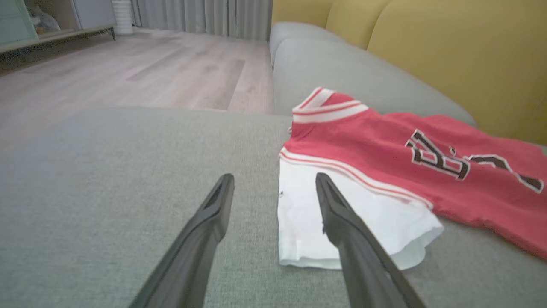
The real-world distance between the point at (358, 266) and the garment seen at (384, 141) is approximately 21.2 centimetres.
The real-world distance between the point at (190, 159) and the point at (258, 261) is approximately 13.9 centimetres.
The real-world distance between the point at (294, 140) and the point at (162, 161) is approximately 15.7 centimetres.
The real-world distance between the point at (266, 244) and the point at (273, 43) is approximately 194.6 centimetres.
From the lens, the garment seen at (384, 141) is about 24.2 centimetres away.
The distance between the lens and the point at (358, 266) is 6.5 centimetres.
